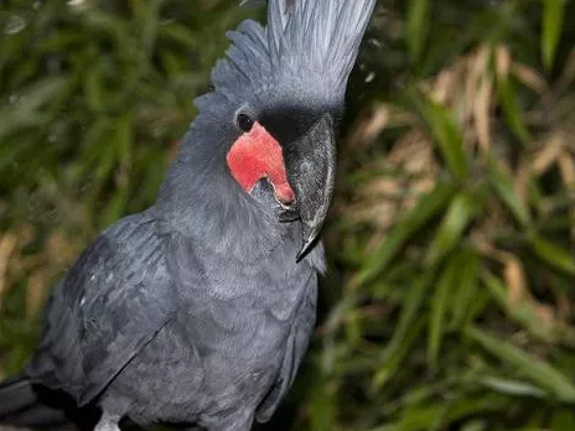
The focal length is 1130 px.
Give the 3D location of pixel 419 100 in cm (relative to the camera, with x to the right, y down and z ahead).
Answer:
(25, -22, 215)

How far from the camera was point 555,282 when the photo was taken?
2.22 m

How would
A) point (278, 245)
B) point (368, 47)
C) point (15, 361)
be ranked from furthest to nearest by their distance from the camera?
point (15, 361)
point (368, 47)
point (278, 245)

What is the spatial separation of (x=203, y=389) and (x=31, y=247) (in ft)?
3.01

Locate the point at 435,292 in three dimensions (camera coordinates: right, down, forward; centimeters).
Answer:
(28, 14, 212)

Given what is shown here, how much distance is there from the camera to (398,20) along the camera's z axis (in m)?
2.31

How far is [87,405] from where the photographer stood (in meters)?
1.81

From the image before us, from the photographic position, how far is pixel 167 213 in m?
1.62

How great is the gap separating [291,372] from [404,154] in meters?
0.75

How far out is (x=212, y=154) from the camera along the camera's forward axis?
5.15 feet

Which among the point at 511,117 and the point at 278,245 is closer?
the point at 278,245

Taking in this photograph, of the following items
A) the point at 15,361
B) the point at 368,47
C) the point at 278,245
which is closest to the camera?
the point at 278,245

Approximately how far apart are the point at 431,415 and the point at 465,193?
1.36 ft

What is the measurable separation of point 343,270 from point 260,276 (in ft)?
2.50

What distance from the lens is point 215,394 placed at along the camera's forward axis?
160 cm

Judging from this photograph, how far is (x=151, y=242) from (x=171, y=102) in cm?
72

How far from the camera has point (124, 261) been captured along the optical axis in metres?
1.62

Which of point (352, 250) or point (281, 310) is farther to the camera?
point (352, 250)

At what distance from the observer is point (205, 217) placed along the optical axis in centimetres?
158

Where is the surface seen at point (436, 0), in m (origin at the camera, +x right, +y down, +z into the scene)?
(0.31, -0.45, 2.33)

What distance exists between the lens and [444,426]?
86.0 inches

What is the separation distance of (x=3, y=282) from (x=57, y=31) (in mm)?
549

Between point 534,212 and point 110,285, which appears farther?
point 534,212
